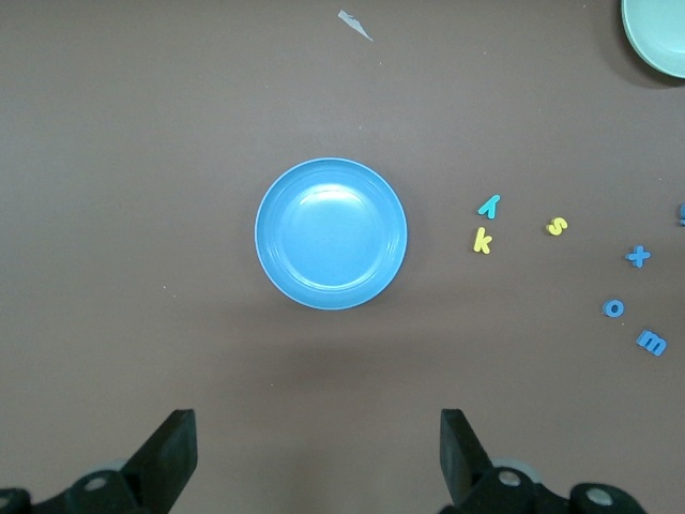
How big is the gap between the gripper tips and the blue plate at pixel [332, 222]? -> Approx. 40.7 cm
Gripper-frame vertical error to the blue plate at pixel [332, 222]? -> 8.0 cm up
